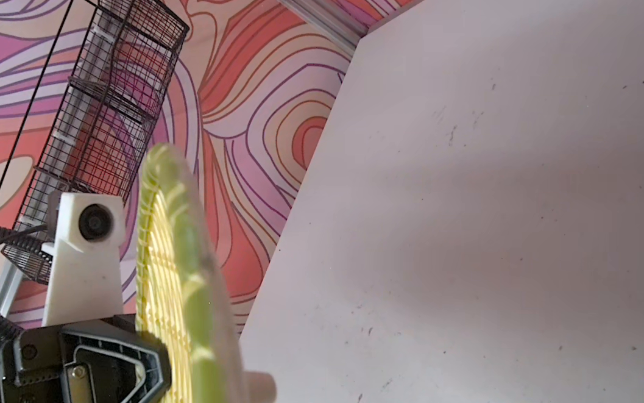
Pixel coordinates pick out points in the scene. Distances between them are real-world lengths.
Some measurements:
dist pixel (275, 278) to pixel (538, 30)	0.43 metres
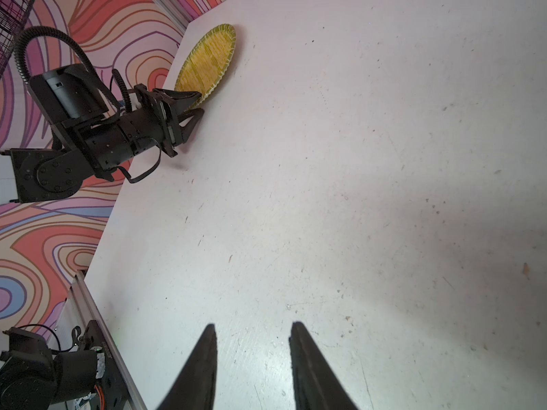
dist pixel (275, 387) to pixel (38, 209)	0.63 metres
